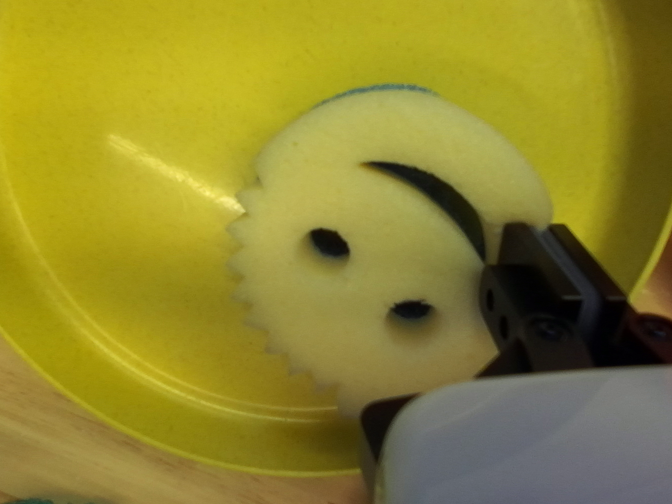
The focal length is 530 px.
Checking point 203,211 against point 308,484, the one with less depth is point 203,211.
Checking point 409,137 against point 98,484, the one with less depth is point 409,137.
Checking point 565,243 against point 164,467, the one with less depth is point 565,243.
